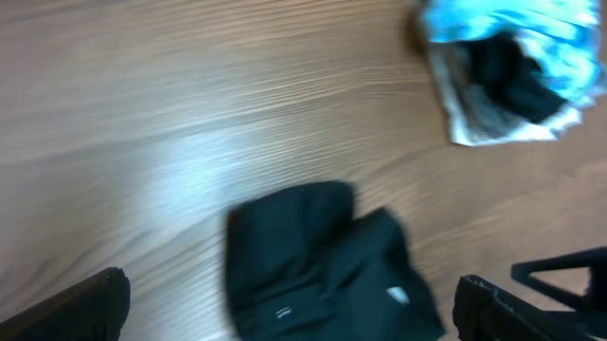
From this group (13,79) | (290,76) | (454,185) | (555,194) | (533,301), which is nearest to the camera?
(13,79)

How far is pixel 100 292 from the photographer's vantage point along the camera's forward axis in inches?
3.18

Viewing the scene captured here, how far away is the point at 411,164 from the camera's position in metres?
0.47

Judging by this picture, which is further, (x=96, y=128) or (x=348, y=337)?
(x=348, y=337)

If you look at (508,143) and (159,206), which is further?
(508,143)

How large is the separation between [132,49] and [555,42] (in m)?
0.47

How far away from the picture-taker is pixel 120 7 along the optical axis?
1.131 ft

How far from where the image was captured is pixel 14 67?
30.2cm

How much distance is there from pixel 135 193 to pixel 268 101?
0.17 meters

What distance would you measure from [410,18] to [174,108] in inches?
14.41

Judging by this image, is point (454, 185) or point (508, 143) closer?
point (454, 185)

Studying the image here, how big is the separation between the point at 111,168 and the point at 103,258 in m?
0.09

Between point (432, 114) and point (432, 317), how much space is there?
274mm

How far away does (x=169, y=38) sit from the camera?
36.2cm

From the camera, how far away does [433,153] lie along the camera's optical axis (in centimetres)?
49.3

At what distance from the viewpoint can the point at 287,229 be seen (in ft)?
1.14

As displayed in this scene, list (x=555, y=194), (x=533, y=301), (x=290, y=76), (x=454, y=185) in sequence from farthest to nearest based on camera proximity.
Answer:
(x=555, y=194), (x=533, y=301), (x=454, y=185), (x=290, y=76)

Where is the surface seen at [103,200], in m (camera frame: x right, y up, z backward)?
(-0.190, -0.028, -0.320)

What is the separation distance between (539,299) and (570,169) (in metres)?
0.25

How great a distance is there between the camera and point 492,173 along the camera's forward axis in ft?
1.76

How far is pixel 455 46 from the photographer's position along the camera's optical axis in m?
0.47

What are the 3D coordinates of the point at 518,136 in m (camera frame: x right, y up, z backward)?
(0.348, 0.055, -0.560)

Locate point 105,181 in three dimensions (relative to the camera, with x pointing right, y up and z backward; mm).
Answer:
(-190, -10, -322)
